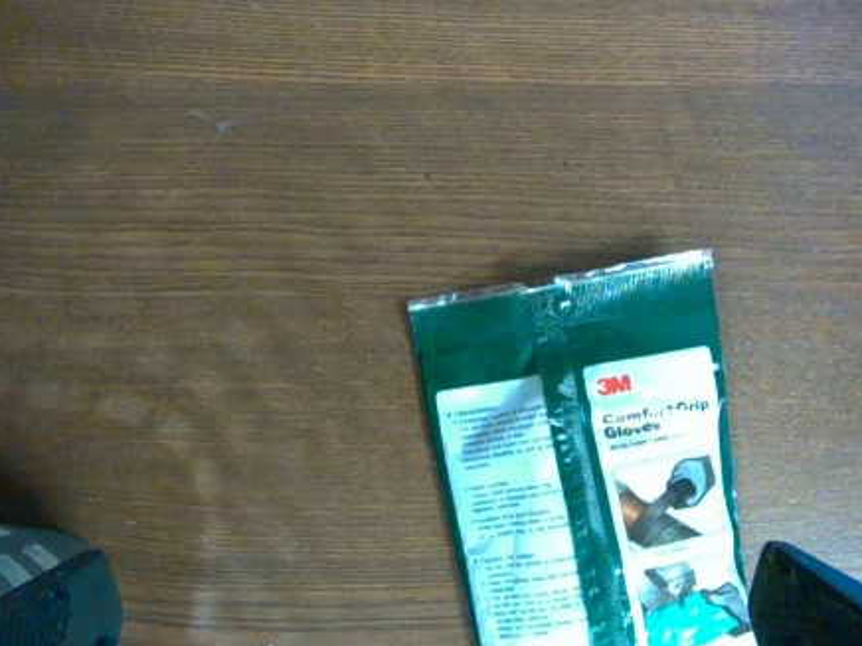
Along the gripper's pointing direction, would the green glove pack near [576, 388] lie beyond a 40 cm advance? No.
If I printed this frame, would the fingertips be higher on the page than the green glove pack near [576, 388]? No.
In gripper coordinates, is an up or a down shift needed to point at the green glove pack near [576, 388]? Down.
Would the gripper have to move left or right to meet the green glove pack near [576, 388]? Right.
